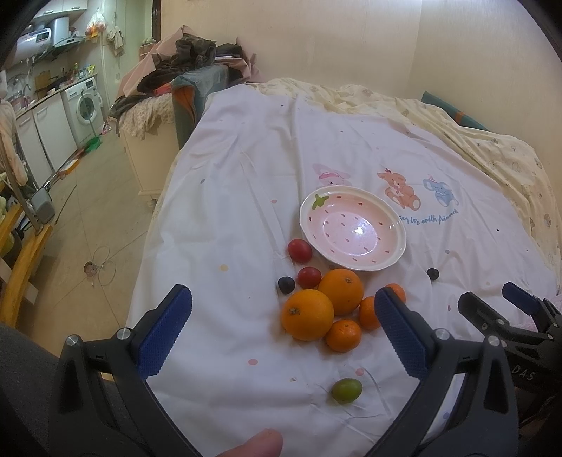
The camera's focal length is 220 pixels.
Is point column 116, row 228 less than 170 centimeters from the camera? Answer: Yes
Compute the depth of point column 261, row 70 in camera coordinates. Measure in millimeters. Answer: 1282 millimeters
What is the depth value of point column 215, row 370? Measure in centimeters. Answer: 18.3 centimeters
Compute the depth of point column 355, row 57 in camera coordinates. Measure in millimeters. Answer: 1286 millimeters
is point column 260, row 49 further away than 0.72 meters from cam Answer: Yes
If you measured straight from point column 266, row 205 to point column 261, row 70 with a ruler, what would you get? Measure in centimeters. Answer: 142.0 centimeters
